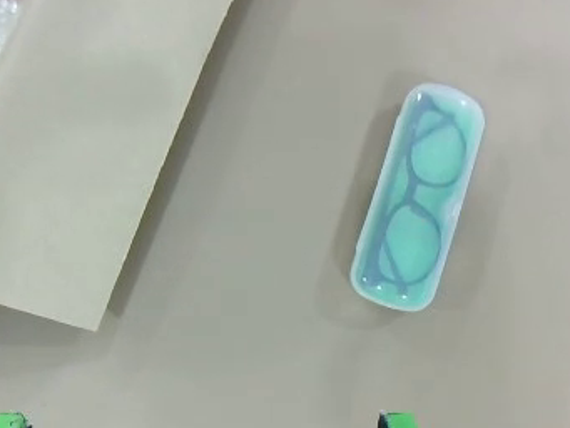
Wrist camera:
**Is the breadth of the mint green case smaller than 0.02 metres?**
no

